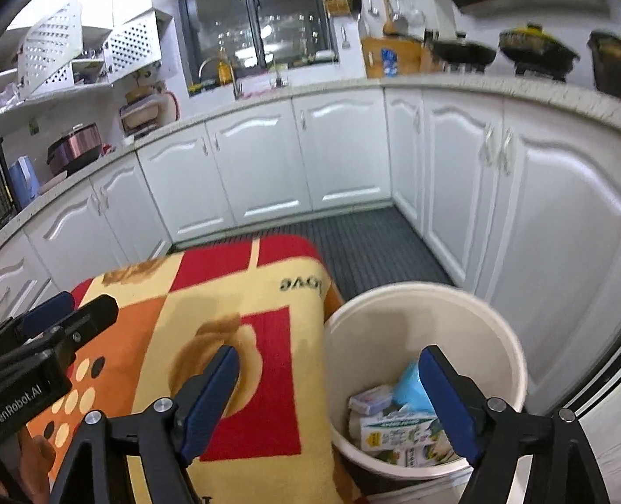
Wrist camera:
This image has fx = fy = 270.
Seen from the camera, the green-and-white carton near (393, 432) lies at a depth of 32.1 centimeters.
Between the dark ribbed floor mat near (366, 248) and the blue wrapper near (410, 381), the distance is 87.9 centimeters.
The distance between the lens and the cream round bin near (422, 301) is 36.5 centimeters.
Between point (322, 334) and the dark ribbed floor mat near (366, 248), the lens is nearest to point (322, 334).
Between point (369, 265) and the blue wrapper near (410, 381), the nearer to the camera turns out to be the blue wrapper near (410, 381).
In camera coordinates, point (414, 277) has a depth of 102.1 centimeters.
